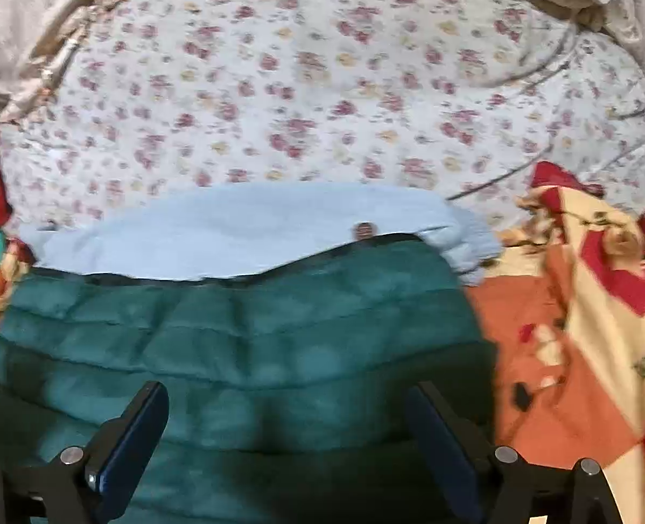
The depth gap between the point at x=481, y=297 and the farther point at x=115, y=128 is 15.3 centimeters.
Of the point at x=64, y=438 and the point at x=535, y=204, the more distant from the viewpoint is the point at x=535, y=204.
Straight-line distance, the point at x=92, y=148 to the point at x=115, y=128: 8.3 centimeters.
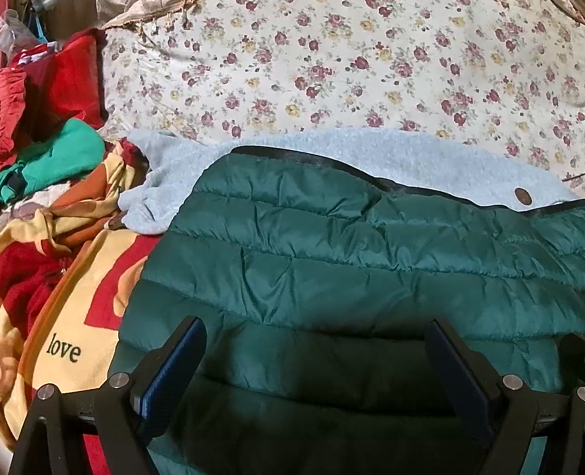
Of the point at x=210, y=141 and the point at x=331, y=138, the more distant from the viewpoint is the point at x=210, y=141.
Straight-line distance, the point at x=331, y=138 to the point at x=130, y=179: 35.7 centimeters.
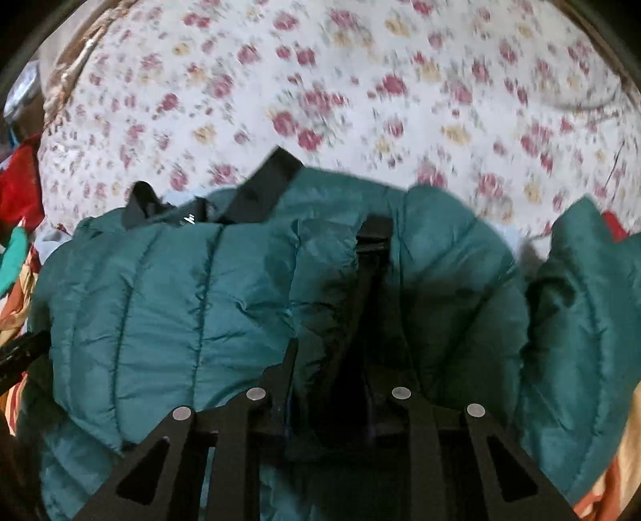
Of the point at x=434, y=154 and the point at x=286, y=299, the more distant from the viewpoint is the point at x=434, y=154.
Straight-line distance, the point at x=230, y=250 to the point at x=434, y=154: 19.4 centimeters.
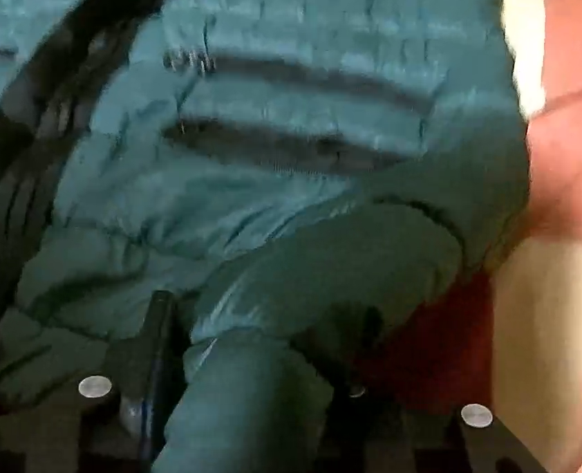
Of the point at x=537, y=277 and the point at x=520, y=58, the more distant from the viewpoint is the point at x=520, y=58.
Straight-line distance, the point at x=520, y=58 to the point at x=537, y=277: 13.7 centimeters.
